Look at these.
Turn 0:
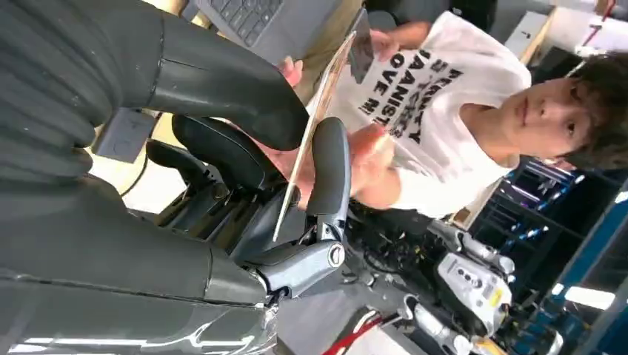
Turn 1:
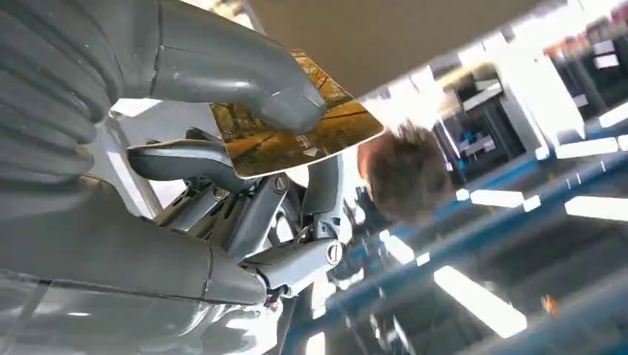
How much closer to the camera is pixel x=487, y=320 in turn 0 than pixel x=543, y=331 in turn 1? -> 55 centimetres.
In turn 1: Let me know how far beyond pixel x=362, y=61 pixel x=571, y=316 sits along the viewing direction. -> ~176 centimetres.
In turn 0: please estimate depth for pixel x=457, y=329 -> ~158 centimetres.
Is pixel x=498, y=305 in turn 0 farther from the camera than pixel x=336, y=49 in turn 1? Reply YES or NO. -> YES.
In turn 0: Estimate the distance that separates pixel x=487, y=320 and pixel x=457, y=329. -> ~15 centimetres.
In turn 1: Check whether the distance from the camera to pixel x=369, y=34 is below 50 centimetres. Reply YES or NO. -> YES.
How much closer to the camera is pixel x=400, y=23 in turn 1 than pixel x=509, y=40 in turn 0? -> 212 centimetres.
